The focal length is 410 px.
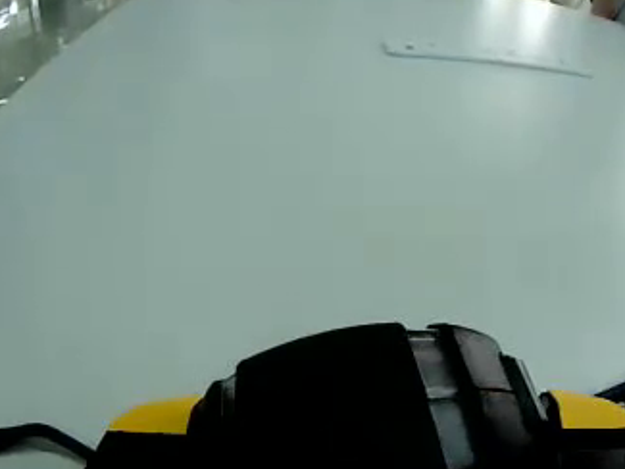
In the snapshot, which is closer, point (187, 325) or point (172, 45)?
point (187, 325)

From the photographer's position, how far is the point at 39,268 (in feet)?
0.647

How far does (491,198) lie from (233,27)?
0.422m

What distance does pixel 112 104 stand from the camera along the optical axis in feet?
1.098

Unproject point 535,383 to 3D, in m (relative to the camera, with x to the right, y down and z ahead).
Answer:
(0.097, 0.069, 0.154)

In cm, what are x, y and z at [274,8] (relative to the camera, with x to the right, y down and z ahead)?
(-7.4, -35.3, 57.3)

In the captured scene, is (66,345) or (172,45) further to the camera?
(172,45)

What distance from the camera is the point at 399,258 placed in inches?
8.22

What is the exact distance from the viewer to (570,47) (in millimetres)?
546

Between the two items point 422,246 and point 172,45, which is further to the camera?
point 172,45

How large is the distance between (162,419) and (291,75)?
343 mm

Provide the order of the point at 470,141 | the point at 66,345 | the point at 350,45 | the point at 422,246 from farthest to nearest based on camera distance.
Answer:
1. the point at 350,45
2. the point at 470,141
3. the point at 422,246
4. the point at 66,345

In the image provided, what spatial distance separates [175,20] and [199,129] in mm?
368

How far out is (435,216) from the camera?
23.2cm

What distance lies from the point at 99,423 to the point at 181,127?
0.225 m

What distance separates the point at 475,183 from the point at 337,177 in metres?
0.093

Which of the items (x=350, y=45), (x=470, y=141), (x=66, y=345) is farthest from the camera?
(x=350, y=45)

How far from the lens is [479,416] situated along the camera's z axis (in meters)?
0.065

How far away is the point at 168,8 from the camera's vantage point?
0.602 m

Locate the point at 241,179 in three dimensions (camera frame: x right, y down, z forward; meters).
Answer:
(-0.046, -0.034, 0.254)

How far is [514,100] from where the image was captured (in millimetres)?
355

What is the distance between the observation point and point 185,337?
0.173m

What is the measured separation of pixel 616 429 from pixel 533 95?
1.305 ft
